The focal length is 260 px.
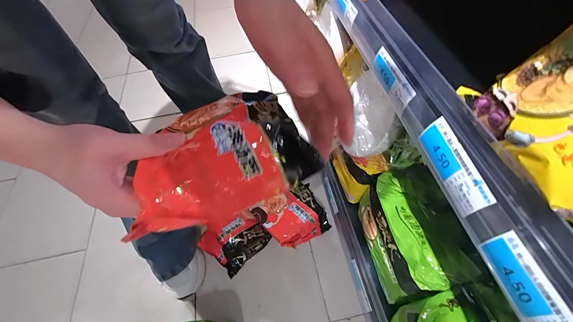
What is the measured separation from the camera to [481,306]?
0.351 metres

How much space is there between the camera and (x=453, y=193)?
254 mm

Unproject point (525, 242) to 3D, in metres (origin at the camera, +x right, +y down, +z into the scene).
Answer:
(0.184, 0.063, 0.201)

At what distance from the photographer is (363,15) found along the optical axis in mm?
393

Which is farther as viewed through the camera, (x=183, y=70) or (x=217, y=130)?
(x=183, y=70)

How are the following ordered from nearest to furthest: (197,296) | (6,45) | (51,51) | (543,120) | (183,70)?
(543,120), (6,45), (51,51), (183,70), (197,296)

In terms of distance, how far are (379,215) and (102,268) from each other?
71.1 centimetres

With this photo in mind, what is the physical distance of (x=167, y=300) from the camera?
645 mm

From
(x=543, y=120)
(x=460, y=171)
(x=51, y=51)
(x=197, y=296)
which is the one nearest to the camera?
(x=543, y=120)

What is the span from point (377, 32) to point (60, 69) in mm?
446

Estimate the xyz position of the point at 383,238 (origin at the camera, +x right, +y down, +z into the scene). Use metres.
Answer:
(0.163, 0.130, 0.438)

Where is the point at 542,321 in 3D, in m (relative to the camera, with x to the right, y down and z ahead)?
(0.186, 0.117, 0.190)

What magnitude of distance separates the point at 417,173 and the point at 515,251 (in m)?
0.252

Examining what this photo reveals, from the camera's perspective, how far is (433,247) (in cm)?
39.2

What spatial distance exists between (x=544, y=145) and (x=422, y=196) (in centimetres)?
26.9

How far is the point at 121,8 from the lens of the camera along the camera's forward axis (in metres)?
0.428

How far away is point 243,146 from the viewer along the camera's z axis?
17.9 centimetres

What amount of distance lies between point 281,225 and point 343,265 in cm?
19.6

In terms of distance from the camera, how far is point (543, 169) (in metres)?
0.180

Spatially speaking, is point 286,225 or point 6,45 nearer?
point 6,45

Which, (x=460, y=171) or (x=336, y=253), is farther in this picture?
(x=336, y=253)

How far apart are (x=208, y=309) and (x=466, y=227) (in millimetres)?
588

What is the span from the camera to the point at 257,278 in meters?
0.645
